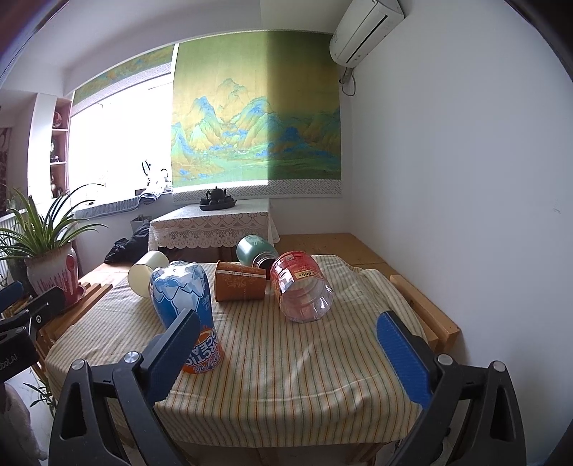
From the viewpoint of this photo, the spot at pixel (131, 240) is 132cm away.
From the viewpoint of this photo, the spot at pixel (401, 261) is 111cm away.
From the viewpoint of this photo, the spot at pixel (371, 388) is 19cm away.
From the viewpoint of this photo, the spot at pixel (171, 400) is 17cm away.
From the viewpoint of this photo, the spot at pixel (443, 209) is 74cm away.
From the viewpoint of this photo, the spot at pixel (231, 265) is 37cm away.
